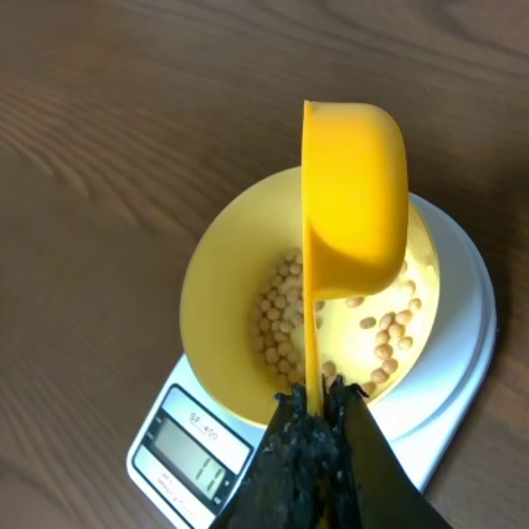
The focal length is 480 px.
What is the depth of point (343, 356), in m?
0.226
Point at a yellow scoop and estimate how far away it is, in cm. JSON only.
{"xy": [356, 196], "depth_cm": 12.4}
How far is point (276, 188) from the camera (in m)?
0.231
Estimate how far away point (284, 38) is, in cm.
39.6
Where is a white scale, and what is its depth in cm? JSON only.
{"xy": [191, 450], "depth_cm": 26.4}
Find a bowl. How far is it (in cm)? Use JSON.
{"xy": [254, 232], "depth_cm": 24.6}
